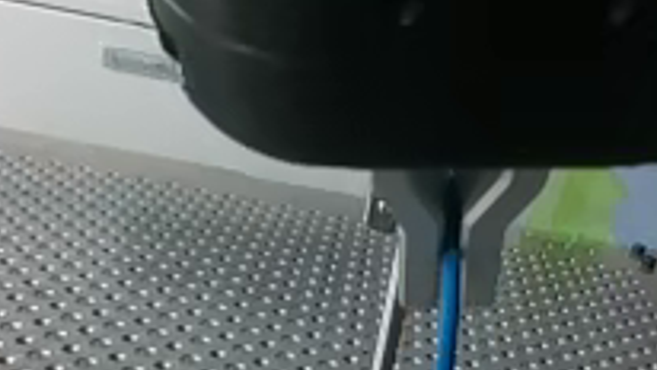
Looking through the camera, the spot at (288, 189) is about 711 millimeters away.
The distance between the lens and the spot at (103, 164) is 691 millimeters.
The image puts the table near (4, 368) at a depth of 395 millimeters.
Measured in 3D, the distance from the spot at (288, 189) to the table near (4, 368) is 340 millimeters.
